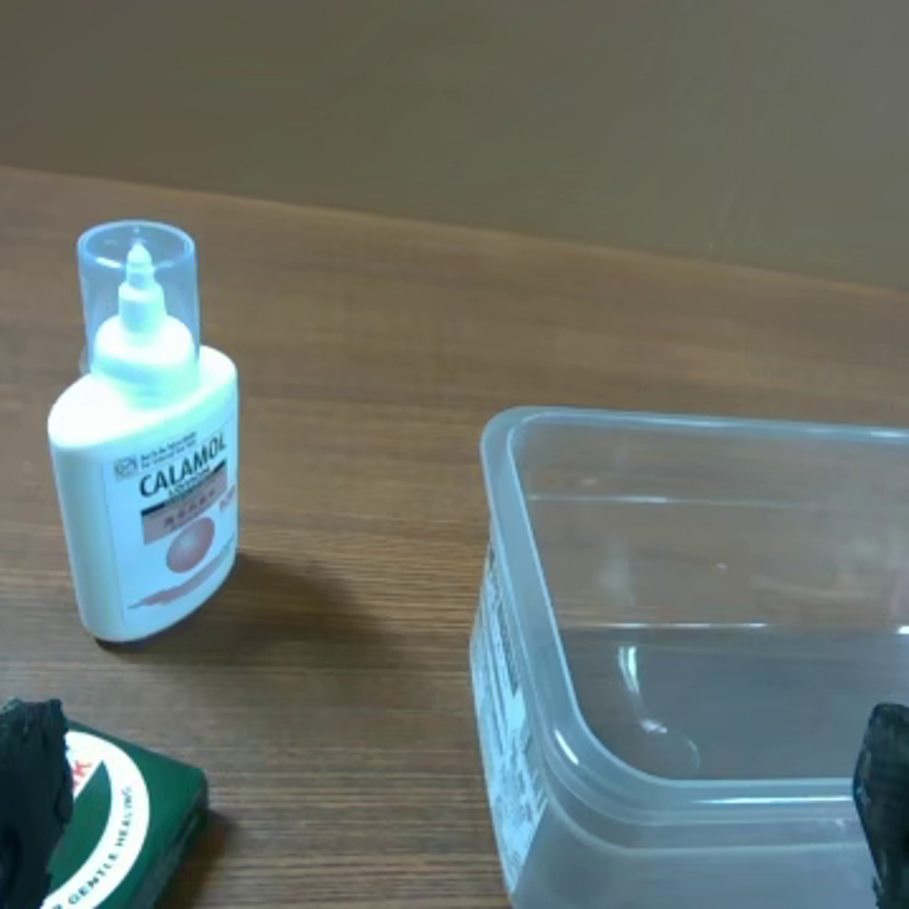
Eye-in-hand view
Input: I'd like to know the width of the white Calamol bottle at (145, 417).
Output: 5.7 cm wide.
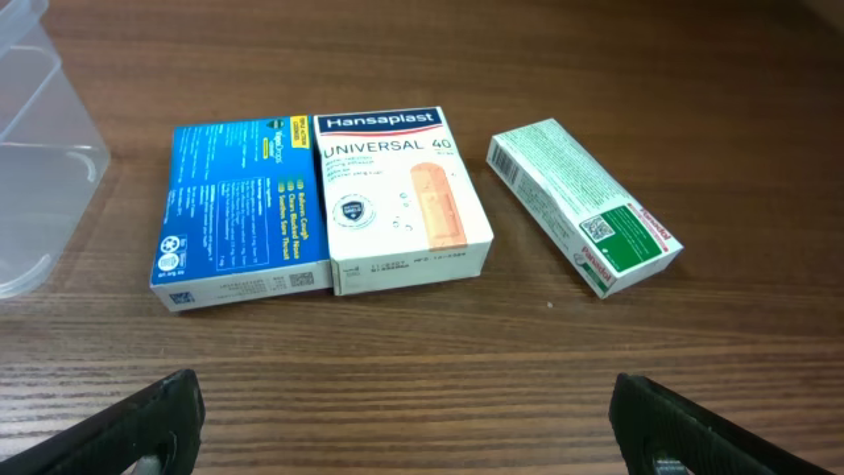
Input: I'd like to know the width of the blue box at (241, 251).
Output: 7.7 cm wide.
